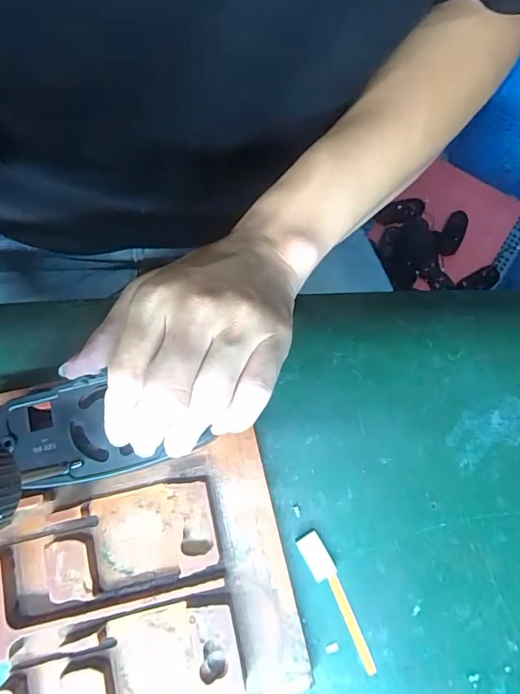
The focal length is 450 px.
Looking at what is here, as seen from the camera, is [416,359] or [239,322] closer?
[239,322]

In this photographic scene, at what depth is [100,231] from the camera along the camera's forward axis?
0.40 meters

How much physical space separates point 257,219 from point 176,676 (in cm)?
23.0

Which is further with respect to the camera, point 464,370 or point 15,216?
point 15,216

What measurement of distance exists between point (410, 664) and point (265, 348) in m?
0.17

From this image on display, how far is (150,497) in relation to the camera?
8.79 inches

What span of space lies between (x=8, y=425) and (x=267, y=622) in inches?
6.11

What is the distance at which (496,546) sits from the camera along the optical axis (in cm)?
23.0

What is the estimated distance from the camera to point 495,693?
215mm

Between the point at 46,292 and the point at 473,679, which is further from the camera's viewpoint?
the point at 46,292

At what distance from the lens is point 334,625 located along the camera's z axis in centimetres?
22.3

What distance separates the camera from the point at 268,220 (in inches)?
9.84

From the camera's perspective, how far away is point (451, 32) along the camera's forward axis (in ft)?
0.82

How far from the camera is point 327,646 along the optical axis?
0.728 ft

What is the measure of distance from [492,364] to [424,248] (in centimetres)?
84.4

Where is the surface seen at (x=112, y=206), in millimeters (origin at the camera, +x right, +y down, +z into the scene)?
(-127, -121, 385)

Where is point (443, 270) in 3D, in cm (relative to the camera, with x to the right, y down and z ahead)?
(41.5, -17.2, 101.4)

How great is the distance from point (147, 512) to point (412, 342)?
17.1 cm

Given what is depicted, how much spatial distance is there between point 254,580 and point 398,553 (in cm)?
7.6

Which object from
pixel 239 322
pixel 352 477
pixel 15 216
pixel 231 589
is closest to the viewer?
pixel 239 322

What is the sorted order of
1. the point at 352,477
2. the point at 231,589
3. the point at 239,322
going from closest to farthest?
the point at 239,322 → the point at 231,589 → the point at 352,477

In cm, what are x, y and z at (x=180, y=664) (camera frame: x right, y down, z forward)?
(-3.7, 14.6, 20.6)

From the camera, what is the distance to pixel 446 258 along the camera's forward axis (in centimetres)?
102.3
